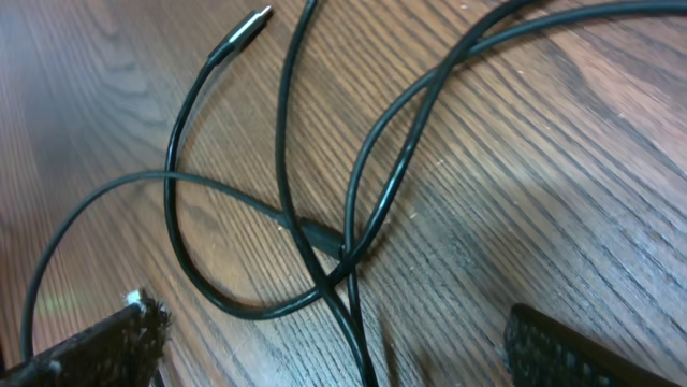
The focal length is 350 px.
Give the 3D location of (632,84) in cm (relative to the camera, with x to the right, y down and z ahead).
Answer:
(9.4, -3.4, 11.1)

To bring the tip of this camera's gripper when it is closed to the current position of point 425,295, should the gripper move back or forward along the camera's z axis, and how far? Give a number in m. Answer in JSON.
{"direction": "forward", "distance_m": 0.033}

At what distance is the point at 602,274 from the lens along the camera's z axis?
10.6 cm

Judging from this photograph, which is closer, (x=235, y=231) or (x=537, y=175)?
(x=537, y=175)

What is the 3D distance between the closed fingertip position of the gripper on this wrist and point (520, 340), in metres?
0.046

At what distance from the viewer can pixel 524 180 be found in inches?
4.71

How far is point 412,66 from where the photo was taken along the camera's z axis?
0.145m

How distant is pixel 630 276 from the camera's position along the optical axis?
0.337ft

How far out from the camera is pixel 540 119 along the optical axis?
121 mm

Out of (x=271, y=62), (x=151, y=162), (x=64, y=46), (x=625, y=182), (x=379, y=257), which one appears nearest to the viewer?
(x=625, y=182)

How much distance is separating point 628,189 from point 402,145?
7.5 cm

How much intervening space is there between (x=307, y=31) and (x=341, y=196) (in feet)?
0.284

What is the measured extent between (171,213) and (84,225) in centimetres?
8.6

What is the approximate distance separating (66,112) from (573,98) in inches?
12.80

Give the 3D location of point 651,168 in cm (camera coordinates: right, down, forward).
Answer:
(9.4, -0.7, 10.5)

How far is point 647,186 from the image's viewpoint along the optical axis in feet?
0.343

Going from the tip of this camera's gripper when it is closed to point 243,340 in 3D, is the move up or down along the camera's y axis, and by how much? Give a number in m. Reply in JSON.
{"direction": "down", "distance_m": 0.033}

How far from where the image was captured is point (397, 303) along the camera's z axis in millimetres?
131

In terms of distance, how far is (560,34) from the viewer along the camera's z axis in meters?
0.122

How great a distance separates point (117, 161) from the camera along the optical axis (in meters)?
0.224

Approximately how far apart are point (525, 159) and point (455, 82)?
40 mm

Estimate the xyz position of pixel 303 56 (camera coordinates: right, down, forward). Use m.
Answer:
(-0.018, -0.067, 0.171)

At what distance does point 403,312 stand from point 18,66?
1.309 ft

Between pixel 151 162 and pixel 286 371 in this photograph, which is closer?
pixel 286 371

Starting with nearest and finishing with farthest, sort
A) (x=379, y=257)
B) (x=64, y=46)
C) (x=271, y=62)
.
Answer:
(x=379, y=257) → (x=271, y=62) → (x=64, y=46)

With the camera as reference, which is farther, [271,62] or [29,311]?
[29,311]

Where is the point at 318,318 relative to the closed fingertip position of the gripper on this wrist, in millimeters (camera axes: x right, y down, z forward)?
(-9, 18, 49)
